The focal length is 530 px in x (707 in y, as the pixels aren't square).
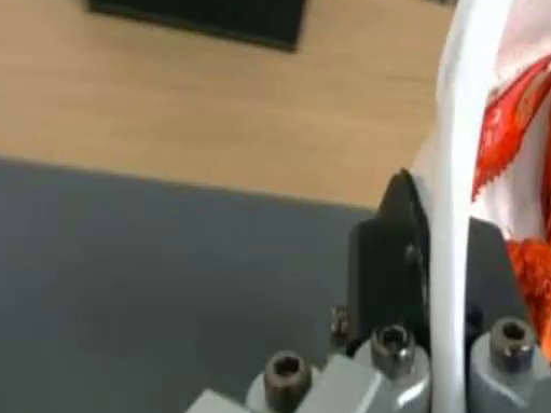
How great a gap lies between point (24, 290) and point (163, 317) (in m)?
0.095

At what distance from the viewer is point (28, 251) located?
1.367 feet

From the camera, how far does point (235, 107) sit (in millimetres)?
521

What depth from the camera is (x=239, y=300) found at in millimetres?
425

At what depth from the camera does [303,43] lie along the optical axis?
0.583m

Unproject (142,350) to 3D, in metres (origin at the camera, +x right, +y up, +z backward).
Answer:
(-0.092, -0.078, -0.395)

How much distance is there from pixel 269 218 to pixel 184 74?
145mm

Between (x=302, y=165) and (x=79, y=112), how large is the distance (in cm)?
19.6

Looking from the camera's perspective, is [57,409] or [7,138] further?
[7,138]

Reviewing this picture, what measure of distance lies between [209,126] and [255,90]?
0.061m

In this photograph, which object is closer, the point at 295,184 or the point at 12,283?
the point at 12,283

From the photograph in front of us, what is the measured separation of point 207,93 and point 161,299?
173 millimetres

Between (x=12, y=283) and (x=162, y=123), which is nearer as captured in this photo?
(x=12, y=283)

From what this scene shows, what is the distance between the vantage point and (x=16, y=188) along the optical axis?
43.8 centimetres

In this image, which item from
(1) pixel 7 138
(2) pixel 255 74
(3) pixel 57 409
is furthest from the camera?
(2) pixel 255 74

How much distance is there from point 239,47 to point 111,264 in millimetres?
227

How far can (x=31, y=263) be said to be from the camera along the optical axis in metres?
0.412

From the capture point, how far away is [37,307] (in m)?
0.398

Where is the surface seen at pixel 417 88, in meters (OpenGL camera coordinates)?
(0.165, 0.102, -0.587)

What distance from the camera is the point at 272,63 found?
0.560 meters

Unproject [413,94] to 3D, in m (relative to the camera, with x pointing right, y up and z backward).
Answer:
(0.158, 0.096, -0.580)

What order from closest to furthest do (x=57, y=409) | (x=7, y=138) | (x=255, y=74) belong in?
(x=57, y=409) → (x=7, y=138) → (x=255, y=74)

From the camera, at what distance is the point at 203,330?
16.12 inches
